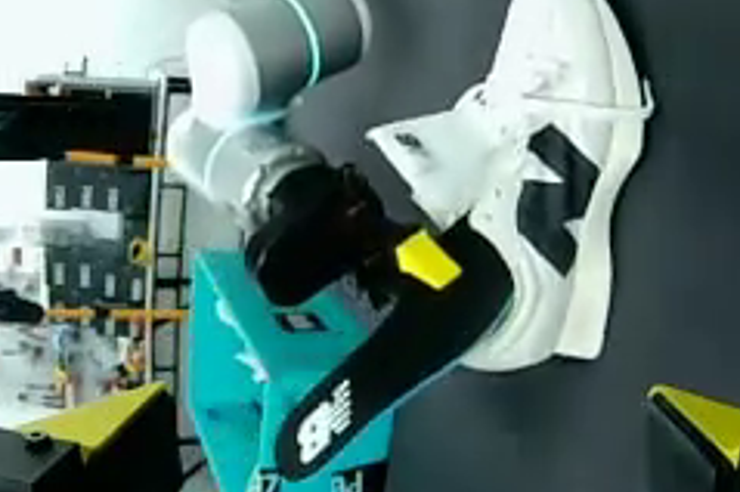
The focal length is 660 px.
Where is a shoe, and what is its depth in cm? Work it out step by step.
Position in the image: (531, 159)
Opposite edges: (433, 219), (642, 133)
Size in the image = sqrt((642 - 433)**2 + (219 - 133)**2) = 226 px
Actual size ~ 15.7 cm
Distance from the camera = focal length * actual size / size in the image = 660 * 15.7 / 226 = 45.8 cm
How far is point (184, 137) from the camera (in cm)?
64.1
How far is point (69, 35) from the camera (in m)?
2.97
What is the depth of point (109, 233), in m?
2.94
